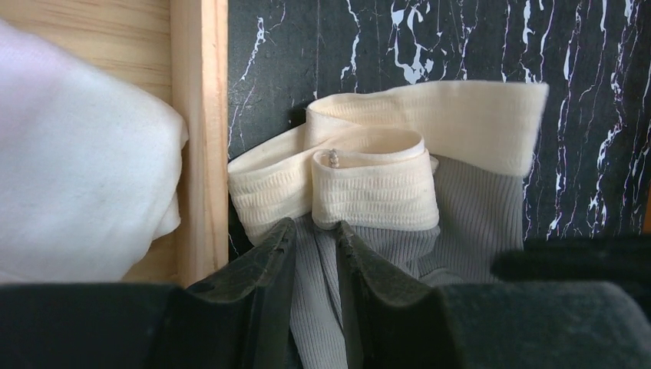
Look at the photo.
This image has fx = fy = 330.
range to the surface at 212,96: 8.4 centimeters
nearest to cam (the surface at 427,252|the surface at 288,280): the surface at 288,280
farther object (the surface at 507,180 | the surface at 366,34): the surface at 366,34
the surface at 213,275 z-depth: 8.4 centimeters
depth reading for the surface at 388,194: 13.9 centimeters
